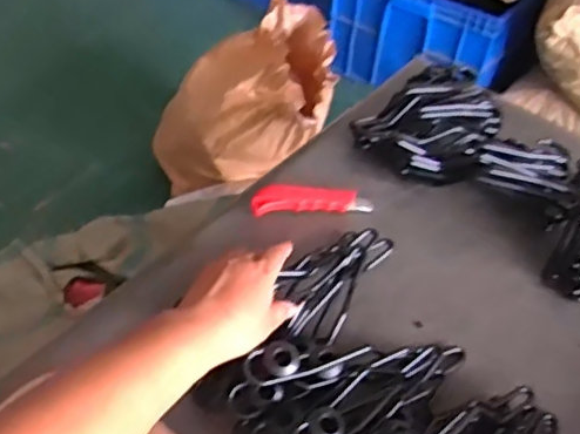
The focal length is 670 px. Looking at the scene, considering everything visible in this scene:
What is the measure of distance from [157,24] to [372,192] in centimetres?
186.9

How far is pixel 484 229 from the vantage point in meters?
0.826

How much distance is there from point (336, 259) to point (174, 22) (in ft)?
6.586

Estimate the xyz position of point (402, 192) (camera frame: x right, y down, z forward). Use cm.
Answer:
(14.2, -3.0, 84.9)

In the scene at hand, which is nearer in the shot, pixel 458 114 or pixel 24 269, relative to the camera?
pixel 458 114

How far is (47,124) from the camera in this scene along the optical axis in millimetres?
2164

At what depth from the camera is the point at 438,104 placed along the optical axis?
914 millimetres

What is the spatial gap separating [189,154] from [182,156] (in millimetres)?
31

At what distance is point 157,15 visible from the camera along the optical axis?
8.210 ft

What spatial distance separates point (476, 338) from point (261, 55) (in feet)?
2.963

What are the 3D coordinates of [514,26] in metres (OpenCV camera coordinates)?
(0.685, -0.581, 2.052)

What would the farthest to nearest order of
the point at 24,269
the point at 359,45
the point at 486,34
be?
1. the point at 359,45
2. the point at 486,34
3. the point at 24,269

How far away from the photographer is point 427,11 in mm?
1924

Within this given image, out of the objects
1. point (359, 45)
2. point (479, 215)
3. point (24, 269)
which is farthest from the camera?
point (359, 45)

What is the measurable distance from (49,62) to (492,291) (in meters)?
2.007

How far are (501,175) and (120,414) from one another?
0.571 metres

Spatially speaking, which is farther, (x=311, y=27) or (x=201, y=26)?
(x=201, y=26)

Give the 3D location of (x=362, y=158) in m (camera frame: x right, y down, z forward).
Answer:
(0.097, -0.078, 0.900)

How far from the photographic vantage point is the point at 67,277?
49.86 inches

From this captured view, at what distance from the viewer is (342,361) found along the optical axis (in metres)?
0.614

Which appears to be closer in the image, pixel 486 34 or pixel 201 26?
pixel 486 34

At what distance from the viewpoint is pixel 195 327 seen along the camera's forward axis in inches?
20.33

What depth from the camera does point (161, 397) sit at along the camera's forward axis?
466 mm
